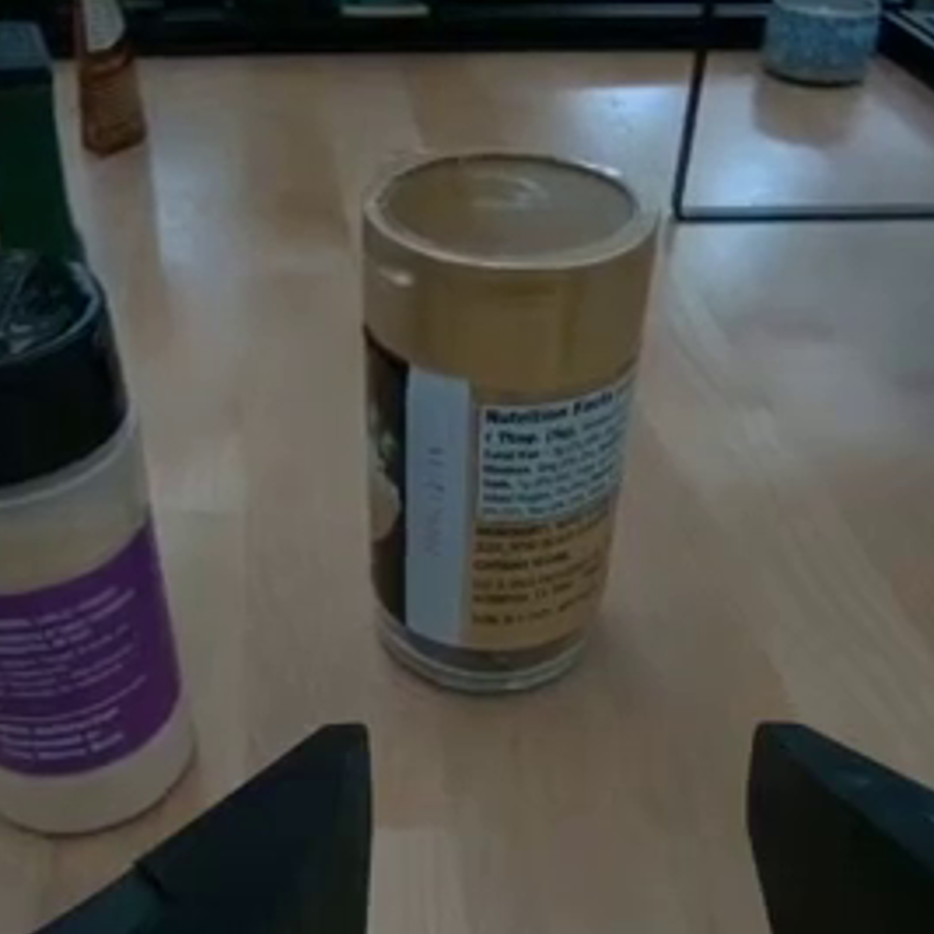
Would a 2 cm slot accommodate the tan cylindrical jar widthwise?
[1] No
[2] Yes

1

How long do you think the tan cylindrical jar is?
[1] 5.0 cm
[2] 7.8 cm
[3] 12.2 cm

3

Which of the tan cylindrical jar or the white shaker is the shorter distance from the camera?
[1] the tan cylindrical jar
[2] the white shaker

2

